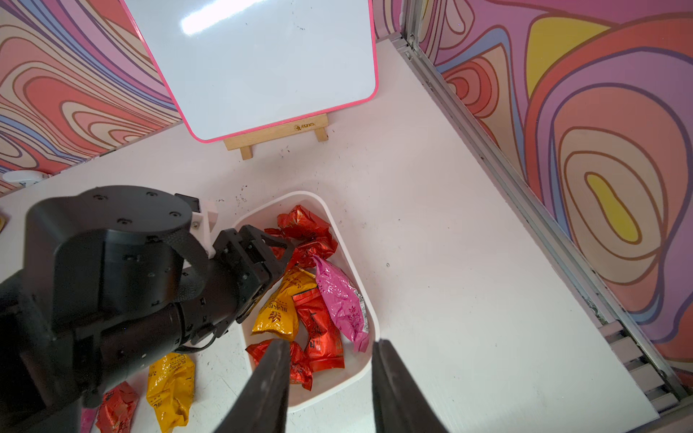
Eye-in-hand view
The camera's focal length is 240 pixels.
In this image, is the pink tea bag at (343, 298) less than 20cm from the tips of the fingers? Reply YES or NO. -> NO
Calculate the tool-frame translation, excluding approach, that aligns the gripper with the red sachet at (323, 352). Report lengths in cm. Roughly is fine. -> 2cm to the left, then 21cm down
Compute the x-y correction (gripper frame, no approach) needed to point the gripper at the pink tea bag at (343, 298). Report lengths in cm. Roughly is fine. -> 1cm to the right, then 15cm down
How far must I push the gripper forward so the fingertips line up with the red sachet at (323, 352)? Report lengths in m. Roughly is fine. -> Roughly 0.15m
